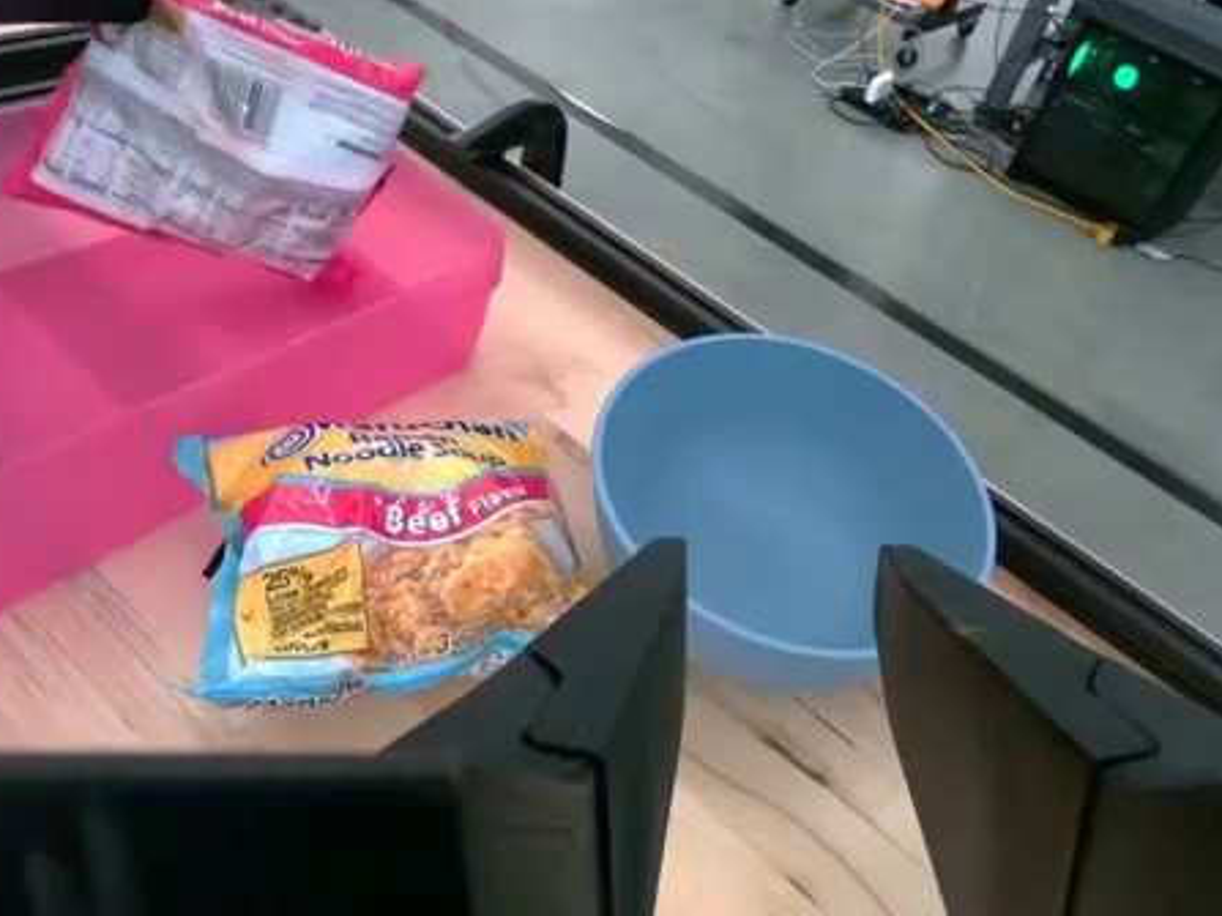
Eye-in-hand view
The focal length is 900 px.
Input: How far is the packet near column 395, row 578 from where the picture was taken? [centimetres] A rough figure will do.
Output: 28 centimetres from the camera.
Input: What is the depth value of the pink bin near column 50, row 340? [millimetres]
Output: The pink bin near column 50, row 340 sits about 377 millimetres away.
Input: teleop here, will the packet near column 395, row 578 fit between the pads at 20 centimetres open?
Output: Yes.
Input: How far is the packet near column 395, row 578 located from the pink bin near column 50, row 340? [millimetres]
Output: 220 millimetres or so.
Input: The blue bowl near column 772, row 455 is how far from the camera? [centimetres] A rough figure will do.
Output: It's 39 centimetres away.
